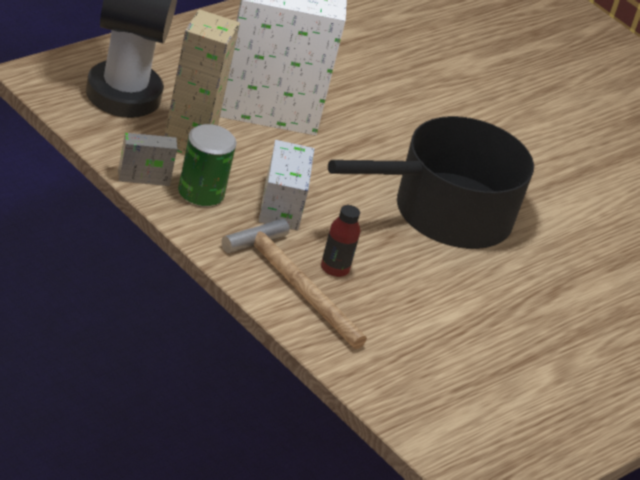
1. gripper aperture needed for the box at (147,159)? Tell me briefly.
roughly 0.08 m
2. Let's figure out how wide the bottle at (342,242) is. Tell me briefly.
Something like 0.04 m.
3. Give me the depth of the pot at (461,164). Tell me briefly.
Maybe 3.38 m.
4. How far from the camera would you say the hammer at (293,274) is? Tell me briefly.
The camera is 3.07 m from the hammer at (293,274).
